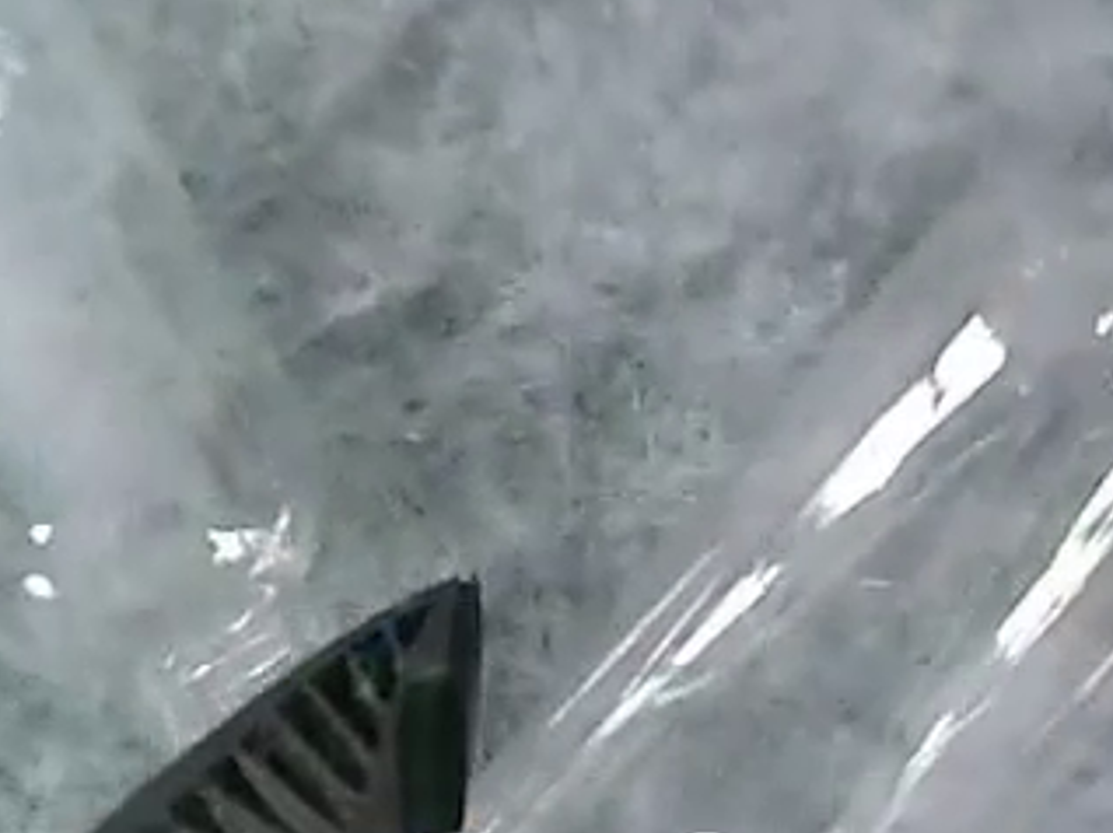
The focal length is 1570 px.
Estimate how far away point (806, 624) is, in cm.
17.2
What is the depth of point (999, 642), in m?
0.166
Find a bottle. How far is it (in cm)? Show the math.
Pixel: (1051, 446)
Edges: (760, 456), (1096, 731)
Apparent span = √((1096 − 760)² + (731 − 456)²) = 434 px
Actual span ≈ 4.5 cm
Depth = focal length × actual span ÷ apparent span = 1570 × 4.5 ÷ 434 = 16.3 cm
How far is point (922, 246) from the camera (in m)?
0.173
